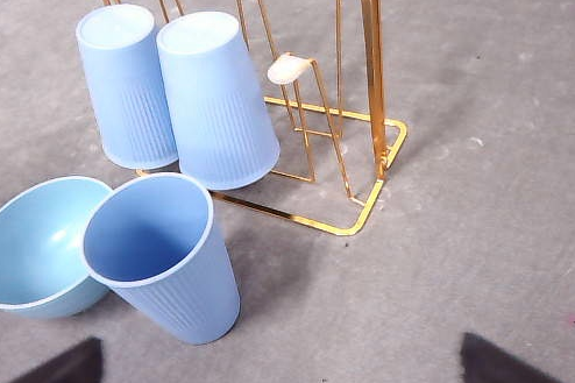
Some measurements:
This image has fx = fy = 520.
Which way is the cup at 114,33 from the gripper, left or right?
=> left
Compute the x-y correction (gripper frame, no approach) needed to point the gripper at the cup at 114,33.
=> left: 4.7 inches / up: 2.6 inches
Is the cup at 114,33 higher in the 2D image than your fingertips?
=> yes
